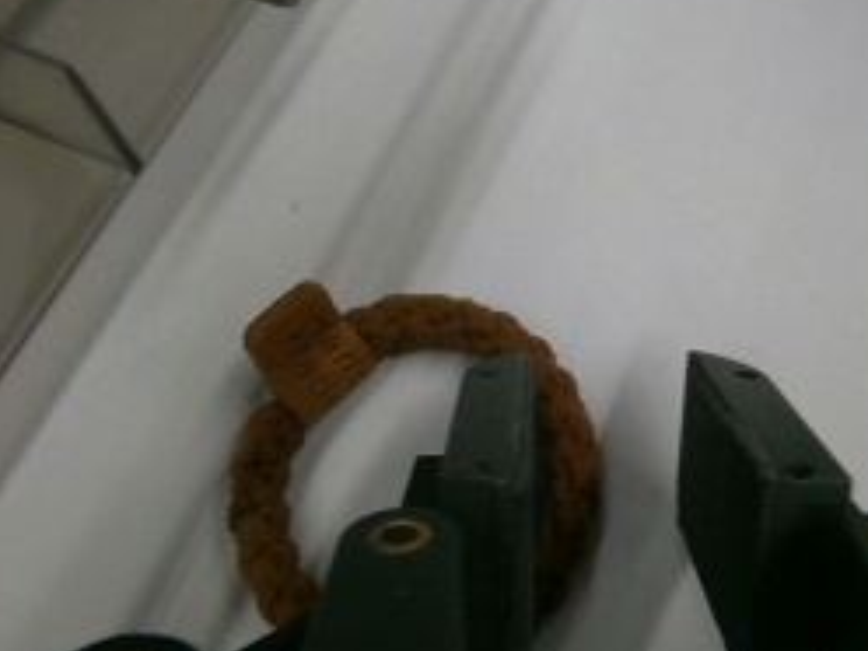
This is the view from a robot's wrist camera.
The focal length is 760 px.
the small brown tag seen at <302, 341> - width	0.5 inches
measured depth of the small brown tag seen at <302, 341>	4.1 inches
